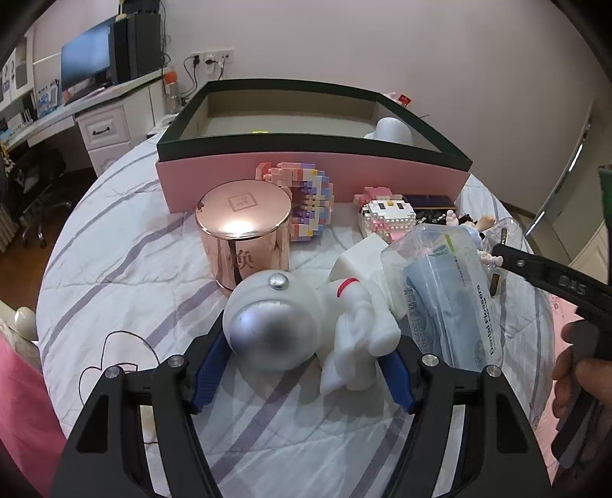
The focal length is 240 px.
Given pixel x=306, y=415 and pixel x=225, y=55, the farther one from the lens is pixel x=225, y=55.
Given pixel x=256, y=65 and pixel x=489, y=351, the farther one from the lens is pixel x=256, y=65.
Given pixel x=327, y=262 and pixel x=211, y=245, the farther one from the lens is pixel x=327, y=262.
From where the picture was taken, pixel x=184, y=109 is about 0.170 metres away.
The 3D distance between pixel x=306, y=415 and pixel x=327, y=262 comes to 0.091 metres.
